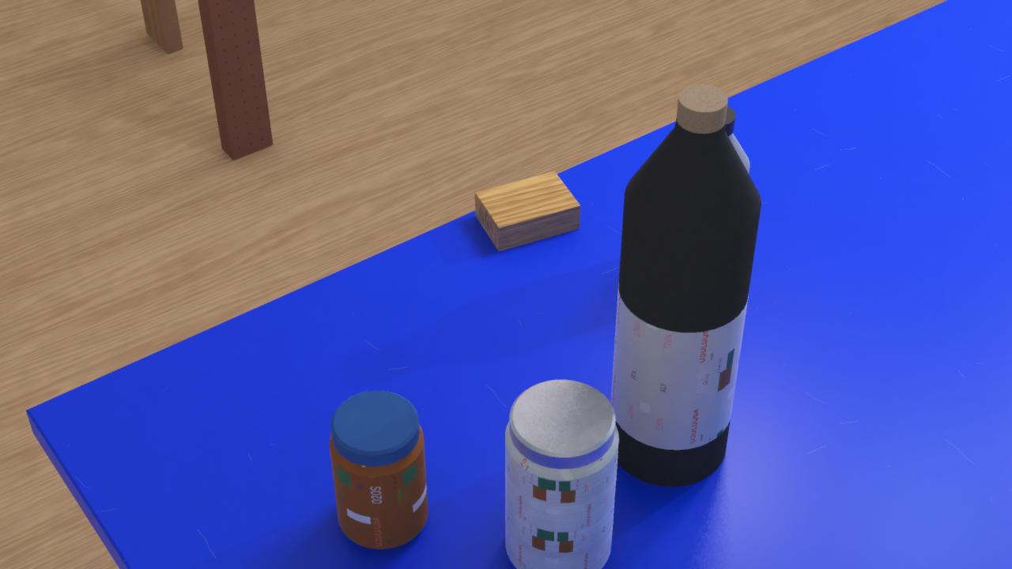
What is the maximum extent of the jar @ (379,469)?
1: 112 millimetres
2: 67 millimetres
1
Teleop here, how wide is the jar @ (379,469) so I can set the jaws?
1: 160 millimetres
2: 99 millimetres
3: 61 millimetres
3
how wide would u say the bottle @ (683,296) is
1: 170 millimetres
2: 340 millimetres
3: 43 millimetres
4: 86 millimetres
4
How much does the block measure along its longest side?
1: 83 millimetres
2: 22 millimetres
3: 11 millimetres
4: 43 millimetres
1
